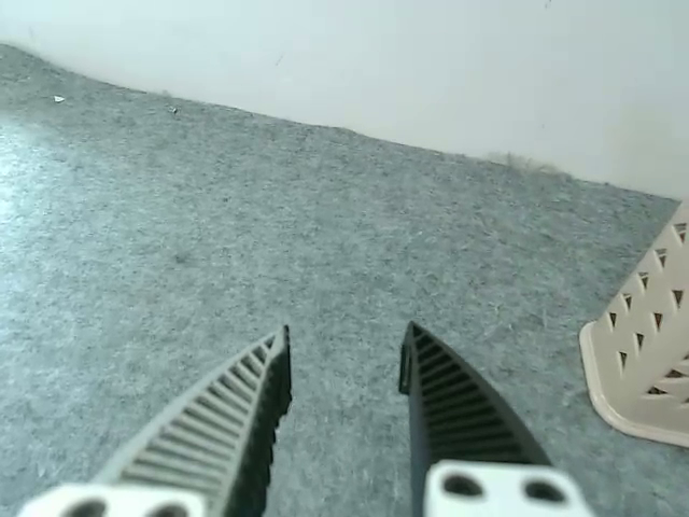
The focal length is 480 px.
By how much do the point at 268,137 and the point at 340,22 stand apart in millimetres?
107

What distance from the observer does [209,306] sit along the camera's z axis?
0.919 ft

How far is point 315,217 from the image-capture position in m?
0.344

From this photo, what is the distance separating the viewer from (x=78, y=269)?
0.949ft

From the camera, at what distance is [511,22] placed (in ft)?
1.160

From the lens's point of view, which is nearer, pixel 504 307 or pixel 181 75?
pixel 504 307

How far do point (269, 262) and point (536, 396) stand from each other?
17.3 cm

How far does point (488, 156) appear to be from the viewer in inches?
16.59

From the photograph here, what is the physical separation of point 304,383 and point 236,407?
0.159 m

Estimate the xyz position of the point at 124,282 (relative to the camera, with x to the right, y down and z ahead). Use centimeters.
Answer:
(-12.8, 1.3, 28.6)

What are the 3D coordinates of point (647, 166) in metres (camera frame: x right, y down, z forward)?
(0.251, -0.077, 0.403)

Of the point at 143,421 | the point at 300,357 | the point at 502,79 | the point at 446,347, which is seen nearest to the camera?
the point at 446,347

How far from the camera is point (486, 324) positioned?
0.292m

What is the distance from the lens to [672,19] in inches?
12.96

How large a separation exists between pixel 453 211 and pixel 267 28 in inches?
8.29

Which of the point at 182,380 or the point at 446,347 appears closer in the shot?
the point at 446,347

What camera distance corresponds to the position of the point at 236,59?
0.417 metres

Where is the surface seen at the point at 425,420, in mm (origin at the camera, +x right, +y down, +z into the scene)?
(16, 31, 96)

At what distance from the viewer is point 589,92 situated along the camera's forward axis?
373 mm

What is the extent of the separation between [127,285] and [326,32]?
0.247 meters

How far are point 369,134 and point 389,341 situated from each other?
0.222 meters

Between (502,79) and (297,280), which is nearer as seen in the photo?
(297,280)

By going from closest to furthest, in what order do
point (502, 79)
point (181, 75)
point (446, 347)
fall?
point (446, 347)
point (502, 79)
point (181, 75)
